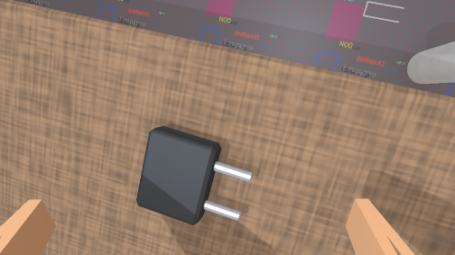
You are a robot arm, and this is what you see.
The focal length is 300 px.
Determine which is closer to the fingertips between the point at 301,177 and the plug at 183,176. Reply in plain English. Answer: Between the point at 301,177 and the plug at 183,176, my fingertips are closest to the plug at 183,176.
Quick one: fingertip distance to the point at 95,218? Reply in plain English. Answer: Right now, the point at 95,218 is 8.6 cm from the gripper tips.
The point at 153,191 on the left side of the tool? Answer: Yep
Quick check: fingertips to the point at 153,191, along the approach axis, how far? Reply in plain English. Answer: The point at 153,191 lies ahead of the gripper tips, along the gripper axis, by 2.7 cm.
